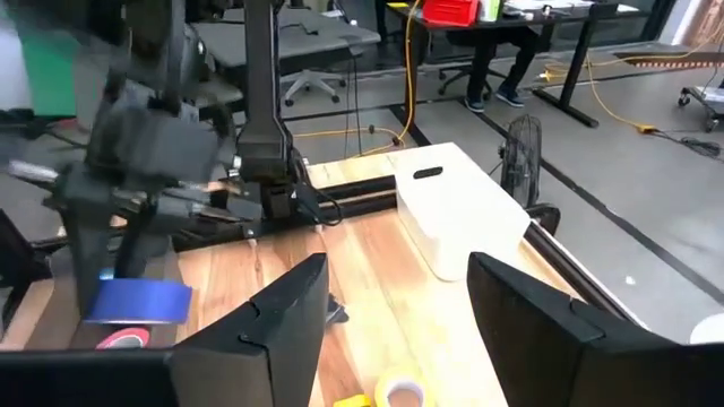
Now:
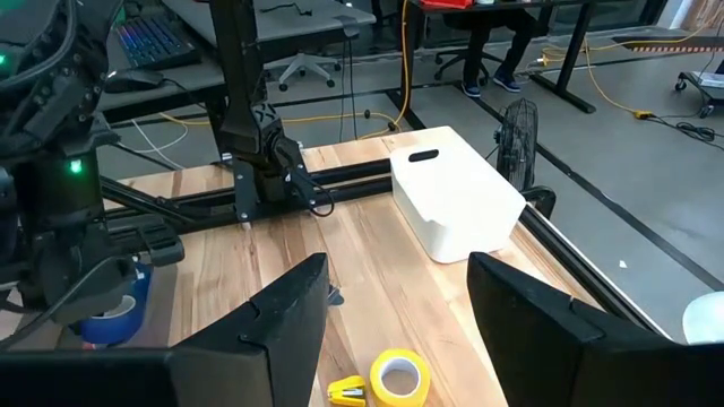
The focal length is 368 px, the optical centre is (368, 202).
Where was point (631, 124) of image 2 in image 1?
[635, 139]
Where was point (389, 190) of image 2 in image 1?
[394, 206]
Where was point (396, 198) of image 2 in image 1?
[400, 214]
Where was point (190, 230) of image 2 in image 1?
[197, 246]
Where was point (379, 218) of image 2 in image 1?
[384, 235]
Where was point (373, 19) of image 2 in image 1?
[378, 38]
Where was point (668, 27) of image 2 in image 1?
[669, 43]
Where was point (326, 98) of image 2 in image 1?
[331, 114]
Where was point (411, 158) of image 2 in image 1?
[415, 175]
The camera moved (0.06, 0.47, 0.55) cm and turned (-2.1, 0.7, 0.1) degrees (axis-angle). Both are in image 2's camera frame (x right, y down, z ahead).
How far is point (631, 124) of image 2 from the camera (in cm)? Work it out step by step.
In image 1: (635, 139)
Lens distortion: small
Corrected for the turn = (635, 139) rotated by (2.1, -0.7, -0.1) degrees = (630, 125)
Shift in x = 630 - 631 = -1 px, too small to triangulate
Depth ≈ 256.1 cm
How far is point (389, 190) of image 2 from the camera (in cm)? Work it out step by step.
In image 1: (394, 206)
Lens distortion: small
Corrected for the turn = (394, 206) rotated by (2.1, -0.7, -0.1) degrees = (389, 192)
Shift in y = 192 - 190 = 2 px, too small to triangulate
Depth ≈ 63.5 cm
